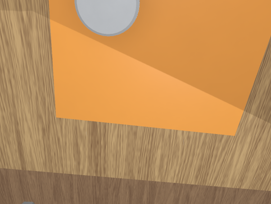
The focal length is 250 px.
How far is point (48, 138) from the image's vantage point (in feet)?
1.568

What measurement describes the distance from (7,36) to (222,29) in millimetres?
324

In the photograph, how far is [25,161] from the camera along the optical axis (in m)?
0.509

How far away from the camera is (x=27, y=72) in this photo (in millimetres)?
412

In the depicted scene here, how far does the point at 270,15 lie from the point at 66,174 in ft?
4.584

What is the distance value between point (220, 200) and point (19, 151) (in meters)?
1.392

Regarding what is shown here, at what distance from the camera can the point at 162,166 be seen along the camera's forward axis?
19.78 inches

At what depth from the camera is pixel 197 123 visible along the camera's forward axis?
17.68 inches

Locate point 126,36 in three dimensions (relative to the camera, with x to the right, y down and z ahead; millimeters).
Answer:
(-13, -99, 379)

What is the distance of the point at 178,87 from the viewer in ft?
1.367

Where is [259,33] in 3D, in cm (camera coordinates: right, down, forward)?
(18.1, -10.0, 37.1)

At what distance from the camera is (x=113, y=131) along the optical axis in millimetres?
464

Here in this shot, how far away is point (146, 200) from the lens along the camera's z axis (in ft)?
5.157

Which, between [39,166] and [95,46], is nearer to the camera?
[95,46]

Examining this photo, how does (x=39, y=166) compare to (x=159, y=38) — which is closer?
(x=159, y=38)

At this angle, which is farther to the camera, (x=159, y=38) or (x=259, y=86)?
(x=259, y=86)

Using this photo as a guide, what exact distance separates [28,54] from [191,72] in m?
0.262
